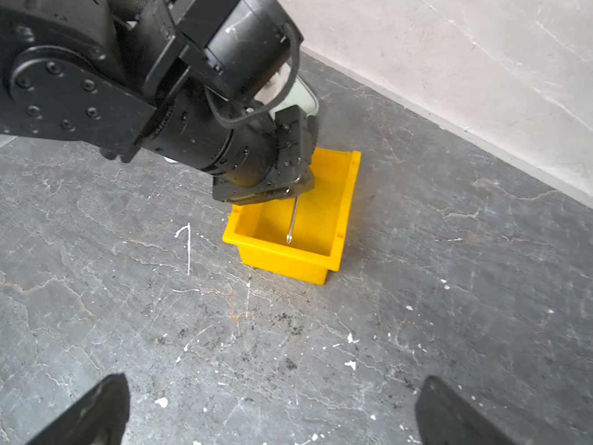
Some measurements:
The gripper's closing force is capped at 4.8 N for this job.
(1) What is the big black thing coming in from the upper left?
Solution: A robot arm
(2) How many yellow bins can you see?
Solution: There is one yellow bin.
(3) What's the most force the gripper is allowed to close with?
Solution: 4.8 N
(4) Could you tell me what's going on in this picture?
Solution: A black robot arm reaches over a yellow plastic bin with a thin metal rod in it, on a dark grey surface with pale veins and scuffs.
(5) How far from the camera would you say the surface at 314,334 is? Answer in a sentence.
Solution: Along the camera's viewing axis, the surface at 314,334 is 33.5 cm out.
